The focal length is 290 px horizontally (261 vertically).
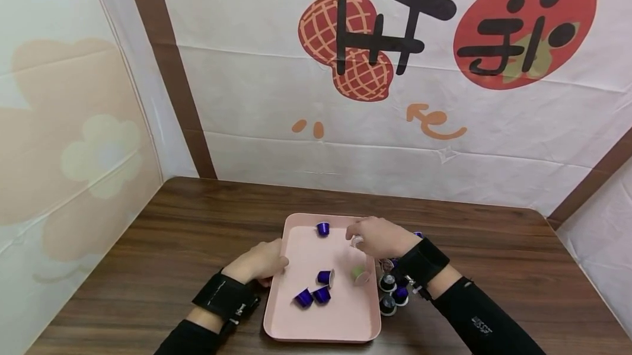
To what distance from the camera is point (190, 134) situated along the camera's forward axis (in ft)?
2.200

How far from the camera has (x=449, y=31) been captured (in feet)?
1.533

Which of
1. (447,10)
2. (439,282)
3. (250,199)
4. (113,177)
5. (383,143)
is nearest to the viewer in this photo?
(439,282)

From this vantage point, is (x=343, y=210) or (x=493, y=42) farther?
(x=343, y=210)

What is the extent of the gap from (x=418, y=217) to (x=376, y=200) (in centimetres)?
11.7

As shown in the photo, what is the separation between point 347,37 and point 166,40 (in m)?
0.307

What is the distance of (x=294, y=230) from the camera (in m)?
0.638

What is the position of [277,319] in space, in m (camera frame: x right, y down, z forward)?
(-0.063, 0.268, 0.498)

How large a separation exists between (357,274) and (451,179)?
0.365 metres

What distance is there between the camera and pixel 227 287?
16.98 inches

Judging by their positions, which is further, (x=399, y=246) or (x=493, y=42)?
(x=493, y=42)

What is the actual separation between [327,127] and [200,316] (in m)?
0.429

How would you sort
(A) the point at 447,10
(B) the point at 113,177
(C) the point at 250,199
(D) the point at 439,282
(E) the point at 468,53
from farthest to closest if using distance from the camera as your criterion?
(C) the point at 250,199 → (B) the point at 113,177 → (E) the point at 468,53 → (A) the point at 447,10 → (D) the point at 439,282

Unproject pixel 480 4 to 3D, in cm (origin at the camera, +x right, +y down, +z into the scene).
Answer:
(27.0, -31.6, 43.5)

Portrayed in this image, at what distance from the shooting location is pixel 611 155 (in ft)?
1.919

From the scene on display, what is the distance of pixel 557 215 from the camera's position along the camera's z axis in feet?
2.432

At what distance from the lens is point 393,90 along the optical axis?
1.812 feet

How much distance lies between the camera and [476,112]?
571 millimetres

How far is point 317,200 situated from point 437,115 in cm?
36.6

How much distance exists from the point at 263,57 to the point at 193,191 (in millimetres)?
412

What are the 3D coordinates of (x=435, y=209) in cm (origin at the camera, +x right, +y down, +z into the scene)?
(31.9, 9.4, 73.0)

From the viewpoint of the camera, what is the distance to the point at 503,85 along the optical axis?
0.526 meters

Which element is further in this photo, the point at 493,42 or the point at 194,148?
the point at 194,148
